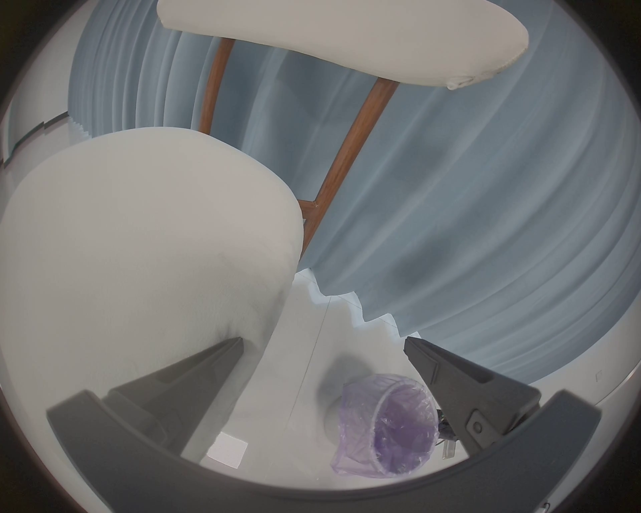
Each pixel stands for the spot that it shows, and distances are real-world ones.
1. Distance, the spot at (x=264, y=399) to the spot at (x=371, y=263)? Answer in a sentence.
The distance from the spot at (x=264, y=399) to the spot at (x=371, y=263) is 518 mm.
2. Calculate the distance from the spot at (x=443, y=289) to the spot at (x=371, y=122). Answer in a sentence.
A straight line from the spot at (x=443, y=289) to the spot at (x=371, y=122) would be 597 mm long.
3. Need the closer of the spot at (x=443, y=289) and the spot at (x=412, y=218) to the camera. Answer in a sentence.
Between the spot at (x=443, y=289) and the spot at (x=412, y=218), the one more in the foreground is the spot at (x=412, y=218).
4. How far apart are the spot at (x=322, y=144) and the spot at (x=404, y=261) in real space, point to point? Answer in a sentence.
The vector from the spot at (x=322, y=144) to the spot at (x=404, y=261) has a length of 436 mm.
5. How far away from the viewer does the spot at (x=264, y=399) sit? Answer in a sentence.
Looking through the camera, the spot at (x=264, y=399) is about 383 mm away.
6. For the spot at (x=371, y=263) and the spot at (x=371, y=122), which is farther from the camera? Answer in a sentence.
Between the spot at (x=371, y=263) and the spot at (x=371, y=122), the more distant from the lens is the spot at (x=371, y=263).
